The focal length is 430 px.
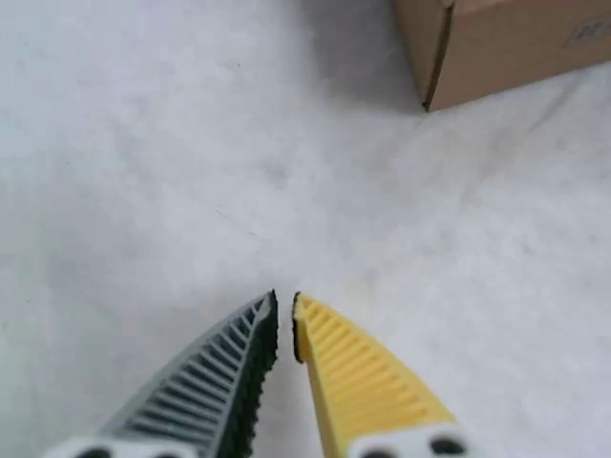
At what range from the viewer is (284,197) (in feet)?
0.498

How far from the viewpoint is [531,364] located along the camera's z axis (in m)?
0.136

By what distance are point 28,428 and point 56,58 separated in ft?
0.453

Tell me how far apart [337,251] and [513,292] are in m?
0.057

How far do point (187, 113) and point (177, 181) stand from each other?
26 millimetres

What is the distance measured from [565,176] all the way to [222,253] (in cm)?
11.7

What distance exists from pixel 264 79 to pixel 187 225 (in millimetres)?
60

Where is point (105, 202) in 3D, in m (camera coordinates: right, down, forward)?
(-0.072, -0.008, 0.160)

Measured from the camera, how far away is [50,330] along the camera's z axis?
6.19 inches

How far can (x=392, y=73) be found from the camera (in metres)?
0.152

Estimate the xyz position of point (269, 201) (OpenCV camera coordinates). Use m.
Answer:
(-0.011, -0.008, 0.152)

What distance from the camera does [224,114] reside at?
15.7 centimetres

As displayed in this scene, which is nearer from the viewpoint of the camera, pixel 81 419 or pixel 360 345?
pixel 360 345

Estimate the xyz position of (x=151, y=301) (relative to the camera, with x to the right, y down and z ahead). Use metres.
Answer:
(-0.053, 0.027, 0.154)

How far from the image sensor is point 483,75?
0.132 metres

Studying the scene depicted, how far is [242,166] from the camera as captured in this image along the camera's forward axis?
15.5 centimetres

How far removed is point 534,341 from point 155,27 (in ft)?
0.565

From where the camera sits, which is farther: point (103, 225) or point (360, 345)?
point (103, 225)

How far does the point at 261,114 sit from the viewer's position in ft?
0.511

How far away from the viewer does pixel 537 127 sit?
0.471 feet
